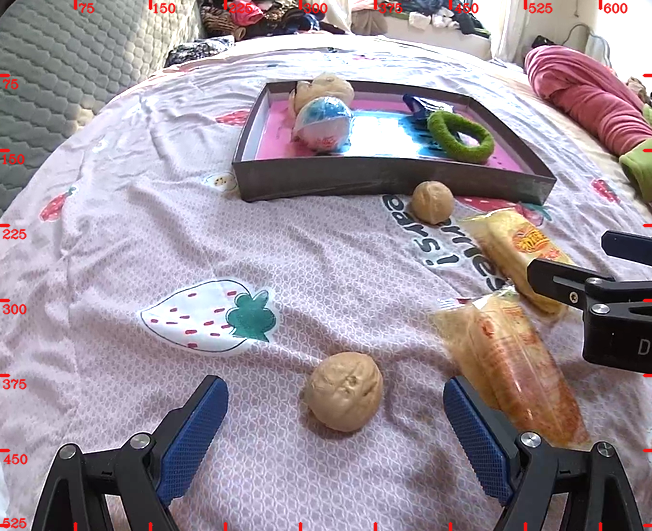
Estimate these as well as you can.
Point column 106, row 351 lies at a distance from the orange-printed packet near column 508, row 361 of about 0.20 metres.
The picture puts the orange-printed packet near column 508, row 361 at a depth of 0.10 metres.
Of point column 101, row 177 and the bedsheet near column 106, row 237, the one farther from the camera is point column 101, row 177.
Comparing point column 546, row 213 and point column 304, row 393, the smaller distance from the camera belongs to point column 304, row 393.
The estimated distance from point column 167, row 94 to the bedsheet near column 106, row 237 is 0.43 metres.
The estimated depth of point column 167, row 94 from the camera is 0.45 metres.
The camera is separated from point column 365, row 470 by 0.10 metres.
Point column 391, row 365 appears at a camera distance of 0.13 metres.
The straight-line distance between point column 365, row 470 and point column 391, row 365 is 0.05 metres.
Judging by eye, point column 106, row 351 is 0.13 metres from the camera.
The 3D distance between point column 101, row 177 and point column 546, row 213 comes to 0.49 metres.
